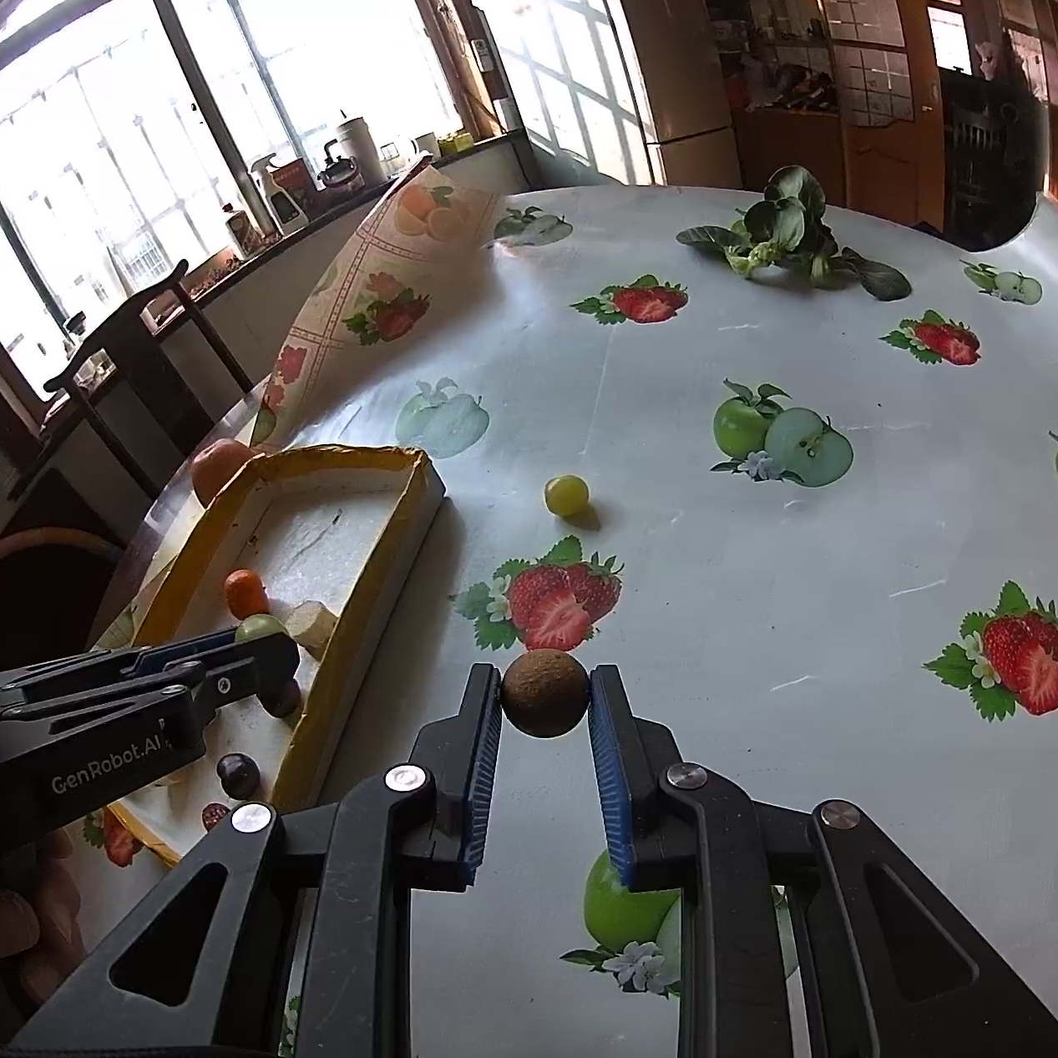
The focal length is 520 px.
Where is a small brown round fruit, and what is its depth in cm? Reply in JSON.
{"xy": [543, 694], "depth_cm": 10.9}
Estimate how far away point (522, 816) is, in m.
0.20
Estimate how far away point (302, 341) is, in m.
0.46
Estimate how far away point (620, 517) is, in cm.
29.7
